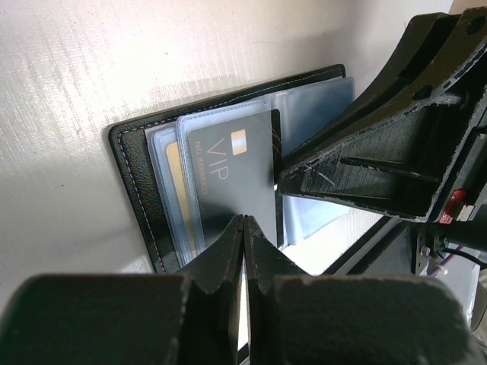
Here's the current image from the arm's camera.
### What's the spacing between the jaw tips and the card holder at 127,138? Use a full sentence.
Measured at the fingertips, my distance to the card holder at 127,138 is 6.6 cm.

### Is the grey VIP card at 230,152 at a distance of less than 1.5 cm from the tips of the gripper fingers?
No

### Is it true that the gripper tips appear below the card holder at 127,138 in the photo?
Yes.

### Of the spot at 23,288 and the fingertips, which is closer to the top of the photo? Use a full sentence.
The fingertips are closer to the top edge than the spot at 23,288.

